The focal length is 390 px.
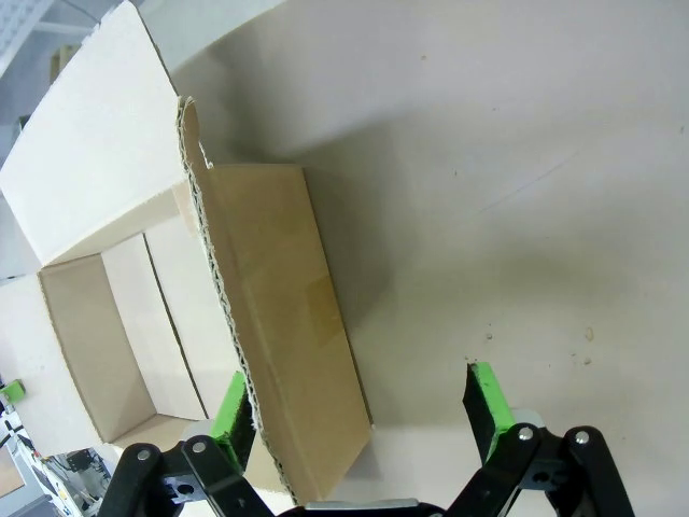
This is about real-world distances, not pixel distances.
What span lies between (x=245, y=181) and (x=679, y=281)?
29.7cm

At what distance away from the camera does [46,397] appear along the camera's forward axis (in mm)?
382

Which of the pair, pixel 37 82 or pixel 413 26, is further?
pixel 37 82

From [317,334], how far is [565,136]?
221mm

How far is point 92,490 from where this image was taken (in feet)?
5.426

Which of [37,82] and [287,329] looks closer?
[287,329]

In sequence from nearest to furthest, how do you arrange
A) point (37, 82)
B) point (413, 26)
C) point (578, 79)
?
point (578, 79)
point (413, 26)
point (37, 82)

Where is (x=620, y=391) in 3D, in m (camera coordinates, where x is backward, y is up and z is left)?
(-0.235, -0.095, -0.210)

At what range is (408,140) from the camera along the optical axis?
26.3cm

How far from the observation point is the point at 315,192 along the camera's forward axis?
0.304 metres

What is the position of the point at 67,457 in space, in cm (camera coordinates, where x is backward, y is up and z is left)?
(-150.7, -100.7, 147.3)

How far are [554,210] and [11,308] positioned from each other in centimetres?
58.7

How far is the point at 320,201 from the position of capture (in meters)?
0.304

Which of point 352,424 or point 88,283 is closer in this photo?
point 352,424

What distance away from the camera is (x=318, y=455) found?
0.246 m

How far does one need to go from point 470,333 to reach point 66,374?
47.0cm

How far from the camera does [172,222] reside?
380 millimetres

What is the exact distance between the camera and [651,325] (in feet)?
0.706

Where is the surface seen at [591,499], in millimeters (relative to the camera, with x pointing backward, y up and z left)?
(-66, -54, -58)

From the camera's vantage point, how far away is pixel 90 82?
0.208 metres

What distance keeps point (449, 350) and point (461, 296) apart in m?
0.045

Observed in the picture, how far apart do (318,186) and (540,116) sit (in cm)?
17.4

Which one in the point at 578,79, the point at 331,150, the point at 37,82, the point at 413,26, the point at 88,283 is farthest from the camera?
the point at 37,82
